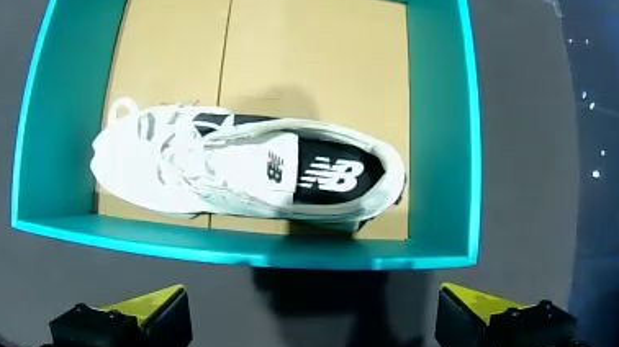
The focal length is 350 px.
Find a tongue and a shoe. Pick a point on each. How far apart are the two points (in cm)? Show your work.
Tongue: at (257, 167), depth ≈ 26.2 cm
Shoe: at (177, 159), depth ≈ 27.3 cm
Offset across the image ≈ 7.0 cm
Depth offset = 27.3 - 26.2 = 1.1 cm
Distance = sqrt(offset across the image^2 + depth offset^2) = sqrt(7.0^2 + 1.1^2) = 7.1 cm
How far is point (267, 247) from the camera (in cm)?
24.9
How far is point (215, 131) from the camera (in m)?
0.273
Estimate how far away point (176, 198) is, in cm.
28.1
